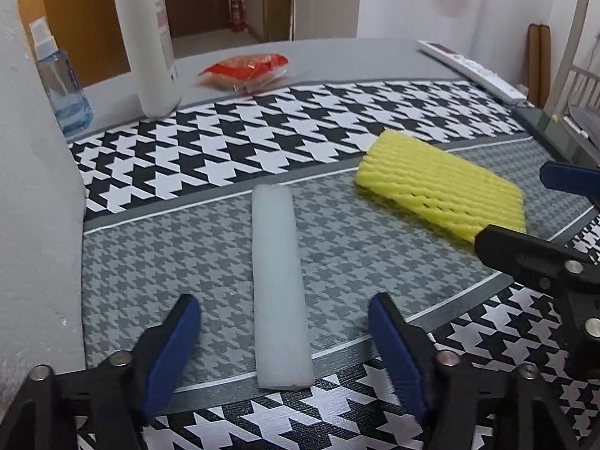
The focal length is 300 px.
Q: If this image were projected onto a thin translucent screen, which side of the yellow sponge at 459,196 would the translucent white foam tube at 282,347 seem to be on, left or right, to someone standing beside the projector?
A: Left
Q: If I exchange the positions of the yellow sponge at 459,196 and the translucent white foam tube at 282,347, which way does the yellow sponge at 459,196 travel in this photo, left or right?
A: Left
